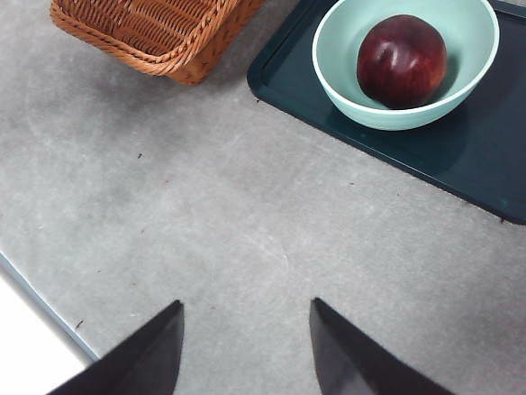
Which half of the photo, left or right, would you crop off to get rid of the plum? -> Right.
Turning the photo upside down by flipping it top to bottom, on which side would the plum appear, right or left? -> Right.
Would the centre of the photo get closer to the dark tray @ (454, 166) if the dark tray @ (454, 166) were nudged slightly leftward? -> Yes.
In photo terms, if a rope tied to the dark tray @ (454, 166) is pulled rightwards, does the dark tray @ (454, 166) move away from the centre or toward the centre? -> Away from the centre.
